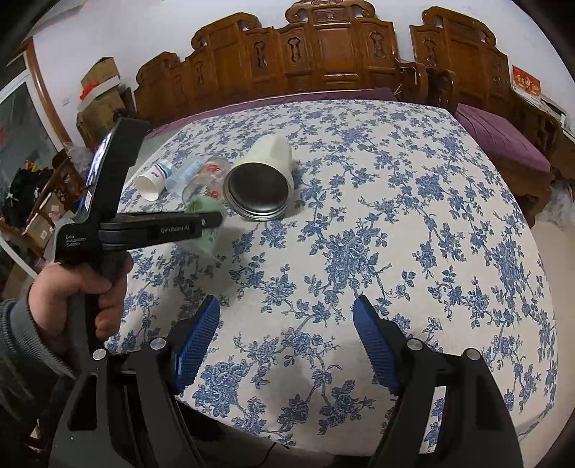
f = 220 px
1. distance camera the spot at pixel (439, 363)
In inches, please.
2.6 in
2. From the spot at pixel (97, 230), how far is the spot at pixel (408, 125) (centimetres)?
59.8 cm
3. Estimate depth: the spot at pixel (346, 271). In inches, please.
9.2 in
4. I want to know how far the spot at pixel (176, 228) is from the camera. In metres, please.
0.155 m
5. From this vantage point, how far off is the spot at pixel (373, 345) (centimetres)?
9.2 cm
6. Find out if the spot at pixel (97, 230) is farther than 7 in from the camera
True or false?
false
